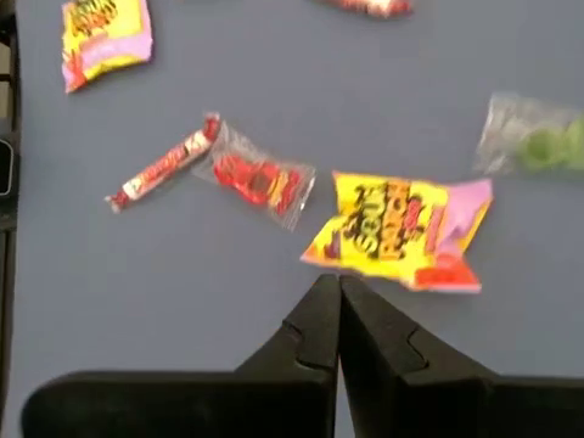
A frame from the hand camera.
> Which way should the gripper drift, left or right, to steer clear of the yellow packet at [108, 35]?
right
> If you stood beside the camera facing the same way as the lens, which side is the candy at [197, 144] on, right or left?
left
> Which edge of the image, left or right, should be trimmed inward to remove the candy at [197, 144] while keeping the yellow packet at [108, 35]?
right
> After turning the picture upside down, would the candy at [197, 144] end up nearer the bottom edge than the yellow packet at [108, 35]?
no
